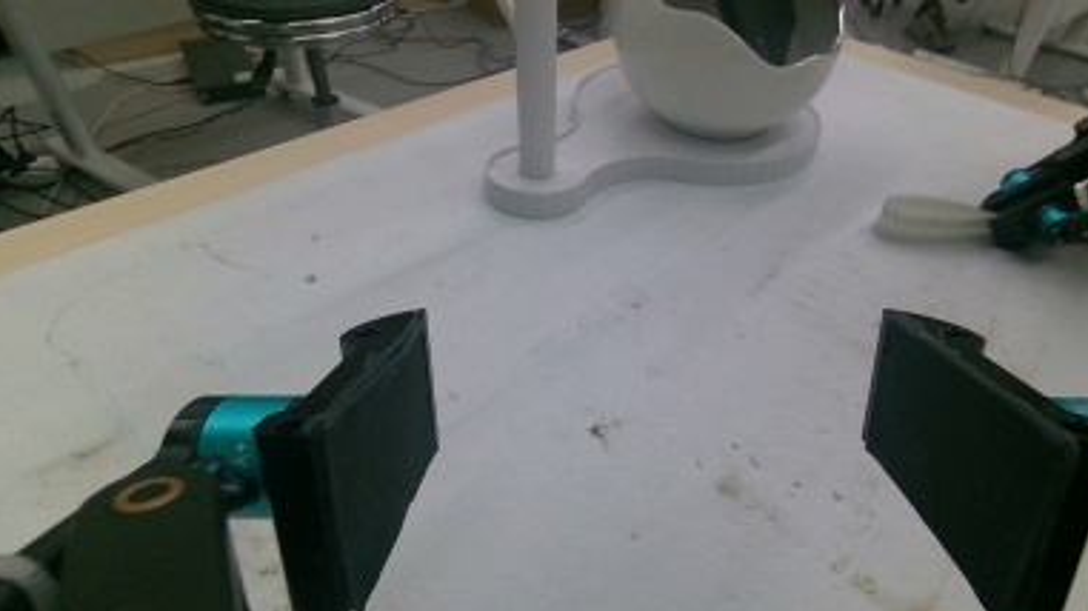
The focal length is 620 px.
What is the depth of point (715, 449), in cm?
22.8
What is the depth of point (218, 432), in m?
0.077
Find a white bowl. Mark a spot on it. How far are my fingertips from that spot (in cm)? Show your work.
Where the fingertips would meet: pixel (653, 377), depth ≈ 11.2 cm
White bowl: pixel (703, 81), depth ≈ 34.0 cm
Ahead = object depth − fingertip depth = 34.0 − 11.2 = 22.8 cm
Right of the fingertips ≈ 5.0 cm
Down from the fingertips ≈ -15.0 cm
Total distance = √(ahead² + right² + down²) = √(22.8² + 5.0² + (-15.0)²) = 27.7 cm
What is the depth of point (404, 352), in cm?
8.9
